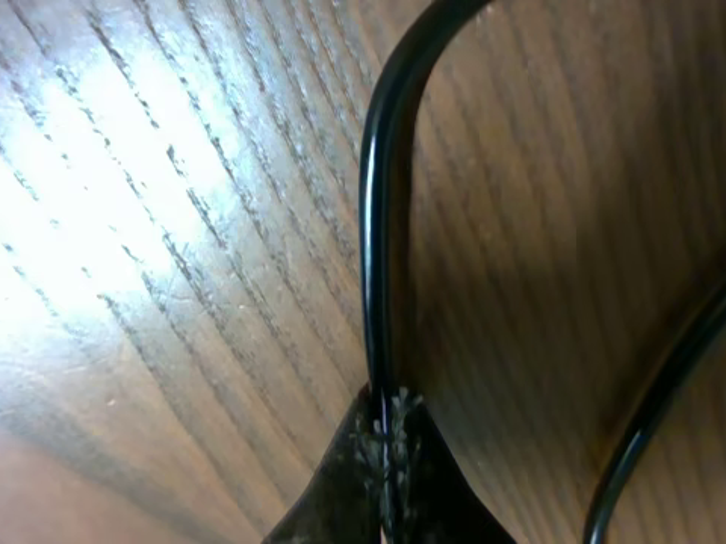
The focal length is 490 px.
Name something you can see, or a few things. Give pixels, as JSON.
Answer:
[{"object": "thin black cable", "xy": [380, 227]}]

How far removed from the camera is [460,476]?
0.066m

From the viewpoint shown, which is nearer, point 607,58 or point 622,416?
point 607,58

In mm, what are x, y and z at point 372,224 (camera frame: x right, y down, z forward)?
(2, -8, 78)

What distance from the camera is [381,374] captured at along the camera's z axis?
0.088 m

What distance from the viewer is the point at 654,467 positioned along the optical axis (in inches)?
3.98

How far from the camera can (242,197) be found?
79 millimetres

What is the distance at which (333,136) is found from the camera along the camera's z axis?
0.074m

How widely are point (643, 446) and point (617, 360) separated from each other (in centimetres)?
2.2

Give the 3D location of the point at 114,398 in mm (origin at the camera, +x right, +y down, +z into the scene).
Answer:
(-50, 25, 100)

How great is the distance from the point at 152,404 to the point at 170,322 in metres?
0.021

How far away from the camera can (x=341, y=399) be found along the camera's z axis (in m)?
0.097

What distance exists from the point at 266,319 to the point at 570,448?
6.7 centimetres

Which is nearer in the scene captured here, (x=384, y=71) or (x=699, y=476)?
(x=384, y=71)

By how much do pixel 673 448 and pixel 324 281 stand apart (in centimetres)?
8.0

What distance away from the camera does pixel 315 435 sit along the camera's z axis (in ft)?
0.334

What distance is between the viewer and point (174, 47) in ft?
0.228

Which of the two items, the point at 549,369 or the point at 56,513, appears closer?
the point at 549,369
